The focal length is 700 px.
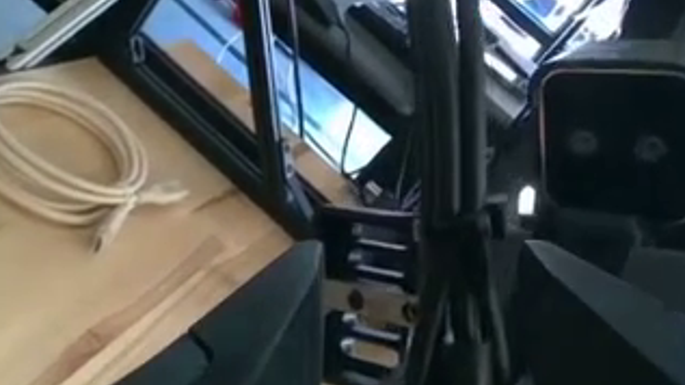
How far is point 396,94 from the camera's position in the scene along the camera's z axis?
3.336 ft

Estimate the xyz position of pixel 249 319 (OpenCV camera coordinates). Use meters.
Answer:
(-0.010, 0.014, 0.079)

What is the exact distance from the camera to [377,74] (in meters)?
1.01

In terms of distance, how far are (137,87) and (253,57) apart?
5.08 inches

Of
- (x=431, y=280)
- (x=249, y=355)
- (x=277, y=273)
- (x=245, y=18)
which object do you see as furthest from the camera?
(x=245, y=18)

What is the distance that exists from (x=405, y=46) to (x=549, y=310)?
40.87 inches

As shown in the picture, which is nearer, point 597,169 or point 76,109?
point 597,169

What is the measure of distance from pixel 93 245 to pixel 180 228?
3.44 inches

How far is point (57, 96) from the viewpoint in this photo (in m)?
0.58

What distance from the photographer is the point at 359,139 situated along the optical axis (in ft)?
3.38

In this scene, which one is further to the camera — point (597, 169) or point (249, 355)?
point (597, 169)

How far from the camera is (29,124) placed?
55.3 cm

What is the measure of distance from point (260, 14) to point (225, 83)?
175 mm

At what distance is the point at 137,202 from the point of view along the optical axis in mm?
554

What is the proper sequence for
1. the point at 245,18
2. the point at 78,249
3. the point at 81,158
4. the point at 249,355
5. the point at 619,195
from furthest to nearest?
the point at 245,18 > the point at 81,158 > the point at 78,249 > the point at 619,195 > the point at 249,355

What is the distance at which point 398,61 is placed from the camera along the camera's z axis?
3.565 feet

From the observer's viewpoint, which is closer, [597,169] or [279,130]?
[597,169]

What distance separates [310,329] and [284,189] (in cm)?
58.6

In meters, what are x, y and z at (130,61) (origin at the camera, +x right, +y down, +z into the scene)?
(-0.204, -0.127, 0.677)

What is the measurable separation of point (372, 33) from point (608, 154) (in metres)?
0.93

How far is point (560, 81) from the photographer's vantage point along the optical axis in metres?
0.19

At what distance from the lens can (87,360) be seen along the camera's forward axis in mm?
433

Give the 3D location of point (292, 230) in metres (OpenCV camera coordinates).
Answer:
(-0.047, 0.035, 0.677)
